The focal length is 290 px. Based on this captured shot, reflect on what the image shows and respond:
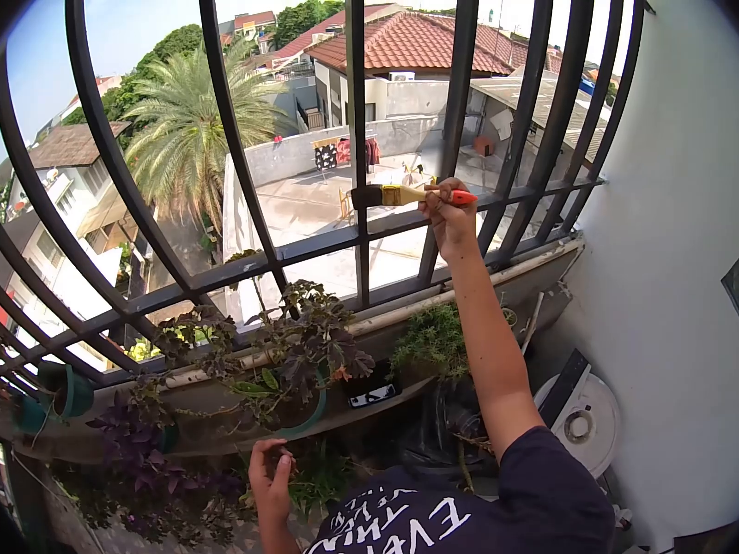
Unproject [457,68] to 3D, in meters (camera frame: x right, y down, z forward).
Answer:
(0.128, -0.307, 0.320)

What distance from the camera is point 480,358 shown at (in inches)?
14.62

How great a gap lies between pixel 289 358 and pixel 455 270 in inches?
10.18

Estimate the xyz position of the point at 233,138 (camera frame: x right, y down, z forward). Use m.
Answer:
(-0.165, -0.166, 0.284)

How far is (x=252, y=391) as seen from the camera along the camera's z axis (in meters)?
0.479

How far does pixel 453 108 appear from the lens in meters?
0.369

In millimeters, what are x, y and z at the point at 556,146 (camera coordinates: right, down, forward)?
(414, -289, 480)

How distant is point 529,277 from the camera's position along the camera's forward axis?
854 mm

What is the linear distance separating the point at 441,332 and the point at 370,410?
43.4 centimetres

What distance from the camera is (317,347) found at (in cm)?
30.6

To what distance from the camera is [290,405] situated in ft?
2.086

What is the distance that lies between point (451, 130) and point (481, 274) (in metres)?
0.232

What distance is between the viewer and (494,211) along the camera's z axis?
1.986 feet

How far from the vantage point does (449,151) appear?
42.3 centimetres

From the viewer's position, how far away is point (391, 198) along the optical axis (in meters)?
0.415
